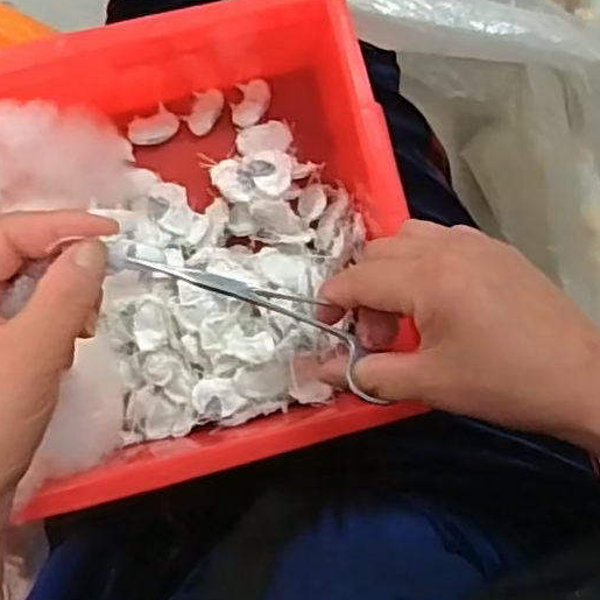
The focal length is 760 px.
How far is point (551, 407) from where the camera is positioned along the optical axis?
314 millimetres

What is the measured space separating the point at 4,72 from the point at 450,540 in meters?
0.357

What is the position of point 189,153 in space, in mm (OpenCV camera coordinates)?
(-72, -97, 501)

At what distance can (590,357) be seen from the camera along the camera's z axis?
1.031 feet

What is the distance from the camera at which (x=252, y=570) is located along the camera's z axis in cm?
40.8

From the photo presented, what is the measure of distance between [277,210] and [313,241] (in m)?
0.035

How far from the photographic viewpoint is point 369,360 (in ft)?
1.143

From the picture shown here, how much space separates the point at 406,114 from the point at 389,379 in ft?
0.884

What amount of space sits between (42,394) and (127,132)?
0.250 meters

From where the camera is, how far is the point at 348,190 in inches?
19.26

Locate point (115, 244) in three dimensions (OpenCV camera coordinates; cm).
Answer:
(-7.7, -2.3, 32.2)

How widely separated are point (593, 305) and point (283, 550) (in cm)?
48.1

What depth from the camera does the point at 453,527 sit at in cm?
42.5

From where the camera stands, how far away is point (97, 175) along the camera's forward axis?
475 mm

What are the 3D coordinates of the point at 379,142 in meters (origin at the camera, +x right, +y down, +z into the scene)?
(0.045, -0.087, 0.419)

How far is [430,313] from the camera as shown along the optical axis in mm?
320

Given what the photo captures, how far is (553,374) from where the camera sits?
0.312 m

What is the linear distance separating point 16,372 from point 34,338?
0.046ft
